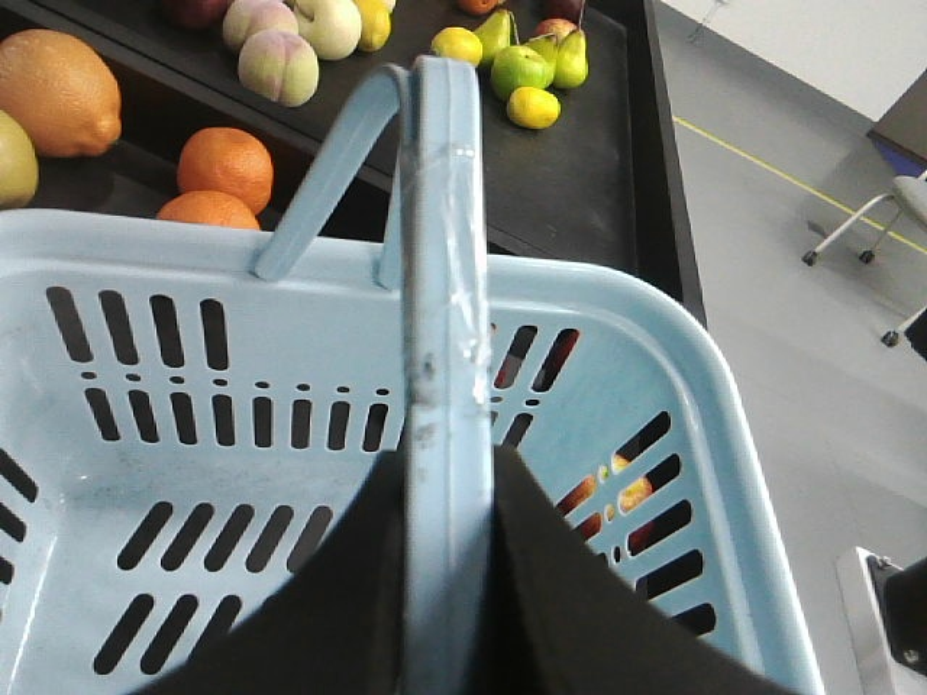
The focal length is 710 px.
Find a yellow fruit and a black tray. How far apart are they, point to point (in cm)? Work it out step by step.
Yellow fruit: pixel (60, 87), depth ≈ 52.7 cm
Black tray: pixel (587, 188), depth ≈ 93.8 cm
Offset across the image ≈ 46.6 cm
Depth offset = 93.8 − 52.7 = 41.1 cm
Distance = √(offset across the image² + depth offset²) = √(46.6² + 41.1²) = 62.1 cm
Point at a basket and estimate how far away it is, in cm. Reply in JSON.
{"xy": [200, 409], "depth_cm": 30.6}
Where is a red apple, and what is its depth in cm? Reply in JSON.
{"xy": [555, 25], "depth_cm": 114.9}
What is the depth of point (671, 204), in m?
0.84
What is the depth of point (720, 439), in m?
0.24
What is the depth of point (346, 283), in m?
0.25
